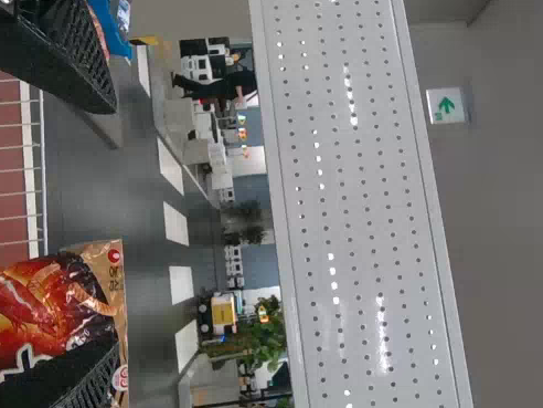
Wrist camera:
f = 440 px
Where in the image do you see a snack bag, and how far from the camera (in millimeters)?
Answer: [23, 305], 387 mm
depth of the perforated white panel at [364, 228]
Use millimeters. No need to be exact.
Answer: 482 mm
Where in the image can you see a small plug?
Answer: no small plug in view
